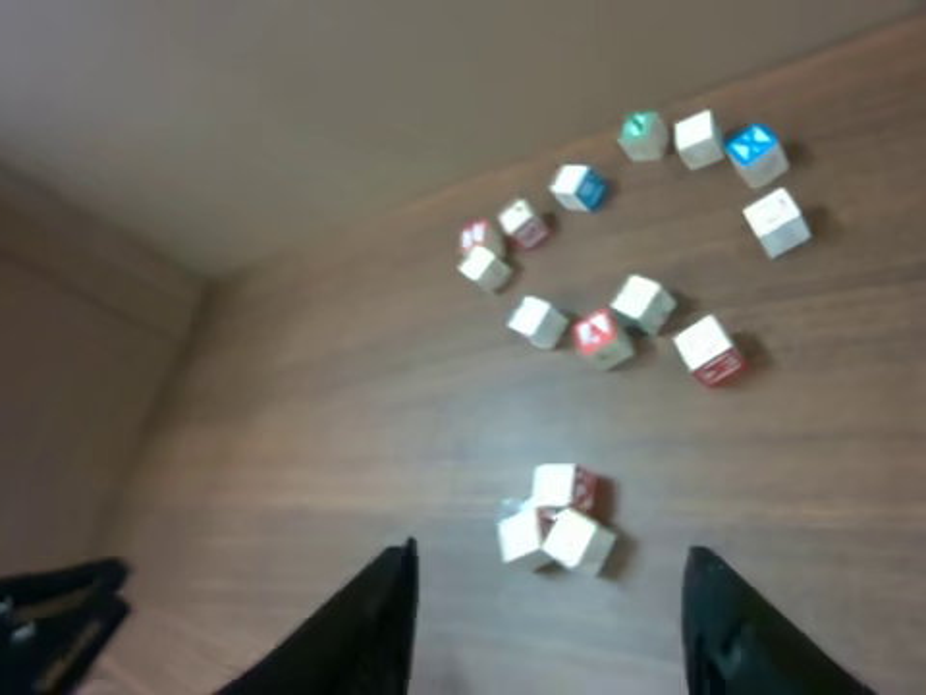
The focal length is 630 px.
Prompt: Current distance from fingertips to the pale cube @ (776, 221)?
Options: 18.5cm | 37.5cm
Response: 37.5cm

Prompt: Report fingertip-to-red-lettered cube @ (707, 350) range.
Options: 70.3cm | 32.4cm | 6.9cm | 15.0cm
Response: 32.4cm

